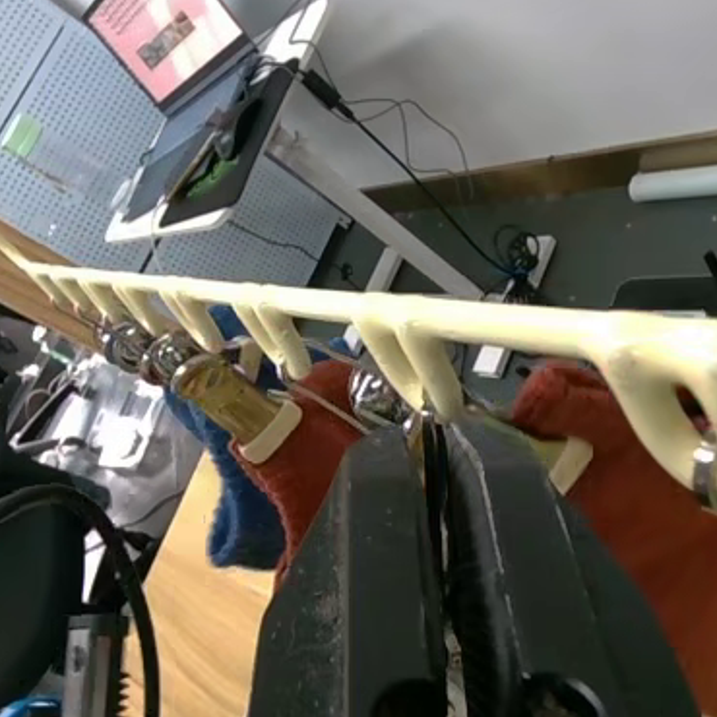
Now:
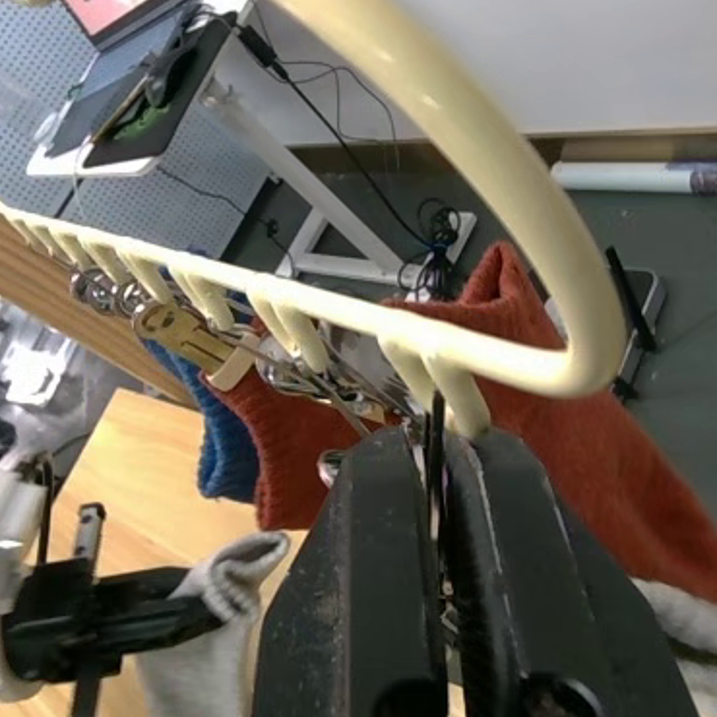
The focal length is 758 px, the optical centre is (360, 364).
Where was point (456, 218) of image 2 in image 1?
[534, 242]
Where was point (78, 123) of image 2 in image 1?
[151, 185]
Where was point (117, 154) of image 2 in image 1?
[191, 210]
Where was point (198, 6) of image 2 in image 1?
[260, 59]
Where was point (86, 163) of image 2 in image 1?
[162, 223]
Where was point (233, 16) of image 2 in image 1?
[295, 63]
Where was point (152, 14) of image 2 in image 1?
[214, 74]
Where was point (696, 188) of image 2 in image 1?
out of view
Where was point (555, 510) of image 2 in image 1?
on the gripper
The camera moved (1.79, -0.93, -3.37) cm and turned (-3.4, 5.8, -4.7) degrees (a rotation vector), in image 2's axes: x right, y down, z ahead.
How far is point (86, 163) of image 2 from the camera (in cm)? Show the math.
In image 1: (162, 223)
Lens distortion: small
With the camera's turn undone = (162, 223) rotated by (3.4, -5.8, 4.7) degrees = (89, 151)
Disparity in y = 151 - 163 = -12 px
Pixels from centre = 151 - 364 = -213 px
Depth = (focal length * move down - pixels from centre * move ahead) / disparity = (758 * (-0.93) - (-213) * (-3.37)) / (-12) = (-704.94 - 717.81) / (-12) = -1422.75 / (-12) = 118.6 cm
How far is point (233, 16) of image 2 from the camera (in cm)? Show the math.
In image 1: (295, 63)
Lens distortion: small
With the camera's turn undone = (295, 63) rotated by (3.4, -5.8, 4.7) degrees = (242, -2)
Disparity in y = -2 - 16 = -18 px
Pixels from centre = -2 - 364 = -366 px
Depth = (focal length * move down - pixels from centre * move ahead) / disparity = (758 * (-0.93) - (-366) * (-3.37)) / (-18) = (-704.94 - 1233.42) / (-18) = -1938.36 / (-18) = 107.7 cm
